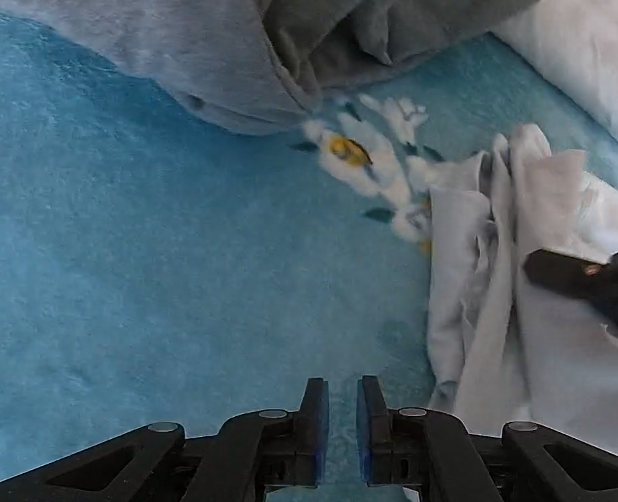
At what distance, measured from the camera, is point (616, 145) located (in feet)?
1.44

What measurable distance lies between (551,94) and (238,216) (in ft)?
1.08

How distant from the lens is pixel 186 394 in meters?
0.20

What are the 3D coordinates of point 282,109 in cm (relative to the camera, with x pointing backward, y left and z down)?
(-21.6, 1.2, -6.2)

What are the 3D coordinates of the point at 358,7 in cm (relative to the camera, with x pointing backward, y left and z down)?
(-26.2, -2.6, -14.0)

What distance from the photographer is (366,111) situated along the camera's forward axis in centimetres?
30.0

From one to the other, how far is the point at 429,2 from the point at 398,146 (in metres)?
0.10

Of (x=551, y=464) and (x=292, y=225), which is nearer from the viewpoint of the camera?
(x=551, y=464)

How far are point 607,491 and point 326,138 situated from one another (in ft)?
0.80

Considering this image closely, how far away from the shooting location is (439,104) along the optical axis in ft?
1.09

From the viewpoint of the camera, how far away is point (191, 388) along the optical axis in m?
0.20

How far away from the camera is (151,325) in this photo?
0.20 metres

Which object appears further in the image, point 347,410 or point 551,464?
point 347,410

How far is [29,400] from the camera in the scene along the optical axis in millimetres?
172

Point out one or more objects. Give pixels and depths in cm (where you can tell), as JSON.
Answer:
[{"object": "pale garment", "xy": [490, 286]}, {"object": "turquoise floral bedspread", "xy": [14, 253], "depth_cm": 18.7}]

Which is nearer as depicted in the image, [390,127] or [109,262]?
[109,262]

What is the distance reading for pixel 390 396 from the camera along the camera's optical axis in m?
0.24
